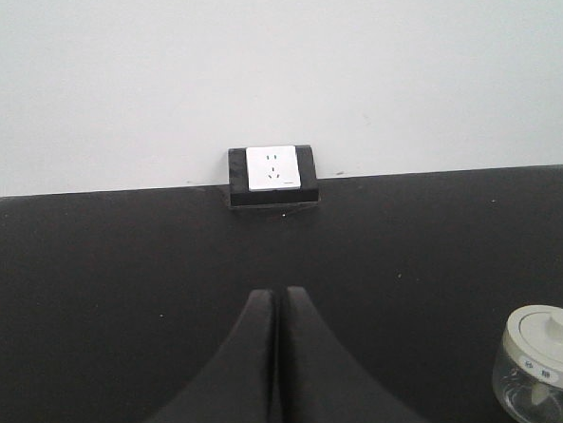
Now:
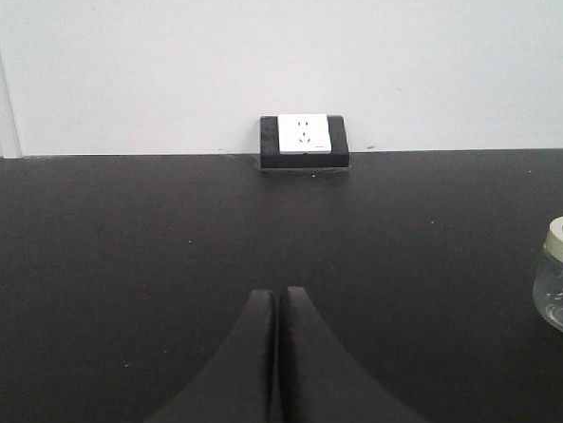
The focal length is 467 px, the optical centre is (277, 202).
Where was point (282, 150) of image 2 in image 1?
[251, 188]
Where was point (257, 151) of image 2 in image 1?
[227, 183]
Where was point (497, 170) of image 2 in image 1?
[462, 201]
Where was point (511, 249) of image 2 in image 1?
[473, 310]
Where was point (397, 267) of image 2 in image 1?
[365, 340]
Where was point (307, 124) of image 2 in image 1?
[275, 157]
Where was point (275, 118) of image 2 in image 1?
[244, 151]
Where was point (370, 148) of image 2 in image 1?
[339, 174]
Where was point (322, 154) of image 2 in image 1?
[291, 190]
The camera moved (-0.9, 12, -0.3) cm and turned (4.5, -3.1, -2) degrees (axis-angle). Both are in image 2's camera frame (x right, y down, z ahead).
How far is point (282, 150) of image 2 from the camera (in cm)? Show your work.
In image 1: (251, 188)
Lens distortion: small
Corrected for the turn = (251, 188) rotated by (-4.5, 3.1, 2) degrees = (276, 224)
Disparity in y = 224 - 150 = 74 px
Pixels from centre = 224 - 202 = 22 px
Depth = (focal length * move down - pixels from centre * move ahead) / disparity = (467 * 12 - 22 * (-0.3)) / 74 = (5604 - (-6.6)) / 74 = 5610.6 / 74 = 75.8 cm
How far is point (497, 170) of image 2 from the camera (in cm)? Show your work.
In image 1: (462, 201)
Lens distortion: small
Corrected for the turn = (462, 201) rotated by (-4.5, 3.1, 2) degrees = (492, 245)
Disparity in y = 245 - 170 = 75 px
Pixels from centre = 245 - 202 = 43 px
Depth = (focal length * move down - pixels from centre * move ahead) / disparity = (467 * 12 - 43 * (-0.3)) / 75 = (5604 - (-12.9)) / 75 = 5616.9 / 75 = 74.9 cm
